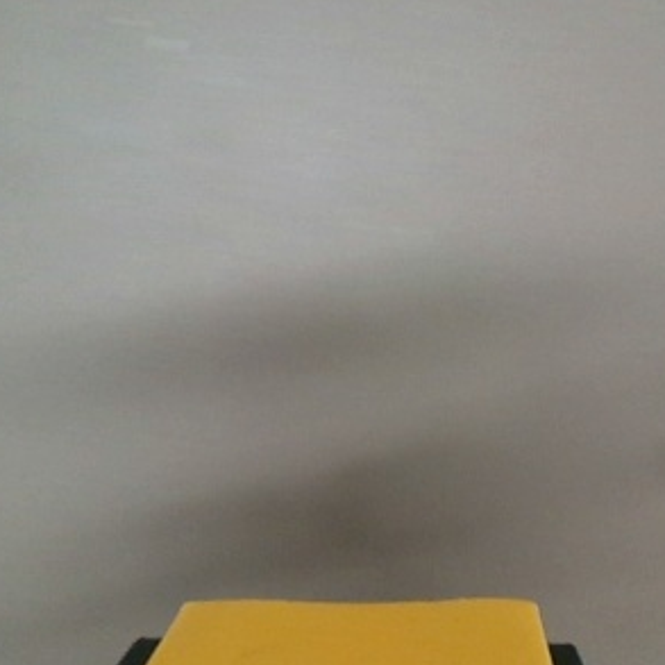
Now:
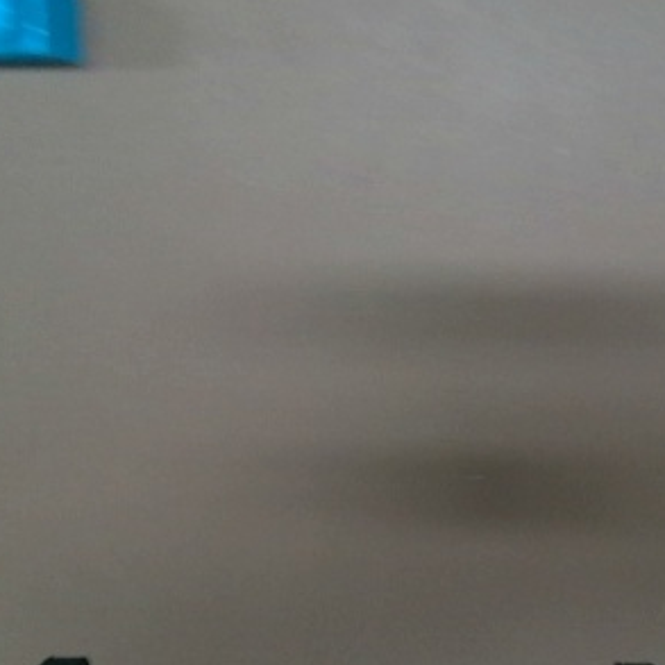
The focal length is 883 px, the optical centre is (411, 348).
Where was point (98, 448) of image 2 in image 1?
out of view
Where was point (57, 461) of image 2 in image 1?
out of view
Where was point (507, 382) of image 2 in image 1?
[422, 537]
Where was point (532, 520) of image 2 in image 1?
out of view
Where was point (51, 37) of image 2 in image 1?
out of view
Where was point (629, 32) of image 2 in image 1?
[461, 67]
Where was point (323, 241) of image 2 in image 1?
[132, 424]
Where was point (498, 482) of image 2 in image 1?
hidden
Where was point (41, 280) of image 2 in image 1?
out of view
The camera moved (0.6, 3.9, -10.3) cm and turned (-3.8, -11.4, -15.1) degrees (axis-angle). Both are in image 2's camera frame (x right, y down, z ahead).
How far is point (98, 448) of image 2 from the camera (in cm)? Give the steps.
Same point in image 1: out of view, so can't triangulate
Depth by eye ~ 45.3 cm
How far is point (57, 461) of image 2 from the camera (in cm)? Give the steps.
Same point in image 1: out of view, so can't triangulate
Depth by eye ~ 45.6 cm
